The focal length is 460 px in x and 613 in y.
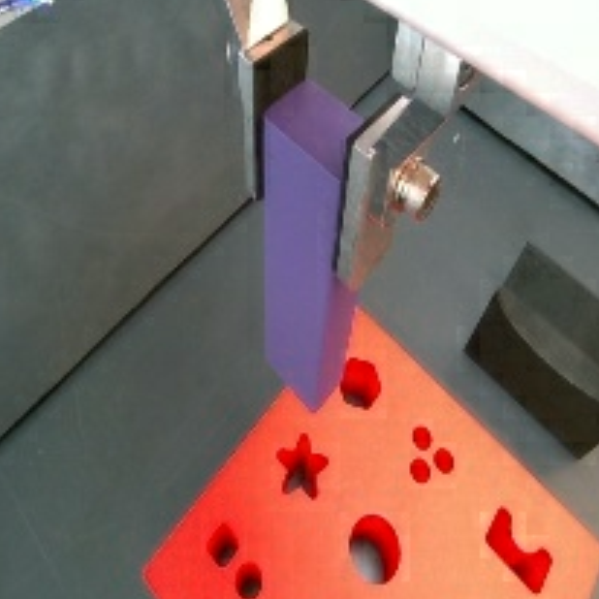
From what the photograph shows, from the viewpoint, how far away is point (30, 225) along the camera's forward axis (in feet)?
1.23

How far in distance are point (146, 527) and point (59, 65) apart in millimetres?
299

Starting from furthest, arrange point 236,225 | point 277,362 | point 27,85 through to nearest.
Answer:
point 236,225 → point 27,85 → point 277,362

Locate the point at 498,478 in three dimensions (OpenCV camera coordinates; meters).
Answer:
(0.147, 0.099, 0.338)

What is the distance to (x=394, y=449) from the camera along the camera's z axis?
13.49 inches

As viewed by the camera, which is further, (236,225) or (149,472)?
(236,225)

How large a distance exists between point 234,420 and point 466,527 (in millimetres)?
195

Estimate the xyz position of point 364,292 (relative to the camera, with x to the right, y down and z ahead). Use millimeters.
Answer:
(66, -5, 464)

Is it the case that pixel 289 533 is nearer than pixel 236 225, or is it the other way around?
pixel 289 533

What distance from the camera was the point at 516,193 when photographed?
0.54m

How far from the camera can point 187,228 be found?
1.494ft

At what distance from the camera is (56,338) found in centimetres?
39.1

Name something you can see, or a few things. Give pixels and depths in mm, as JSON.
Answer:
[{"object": "purple bar", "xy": [309, 251], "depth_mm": 152}, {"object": "grey floor", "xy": [68, 251], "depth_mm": 392}, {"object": "dark curved holder", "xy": [562, 341], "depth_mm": 450}, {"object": "red block", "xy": [388, 527], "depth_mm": 325}]

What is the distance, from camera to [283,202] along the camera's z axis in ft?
0.49

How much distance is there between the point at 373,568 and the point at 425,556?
2.04 inches

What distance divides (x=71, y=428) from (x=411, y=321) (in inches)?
12.65

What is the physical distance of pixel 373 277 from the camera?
1.547ft

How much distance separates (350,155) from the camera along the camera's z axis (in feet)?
0.39
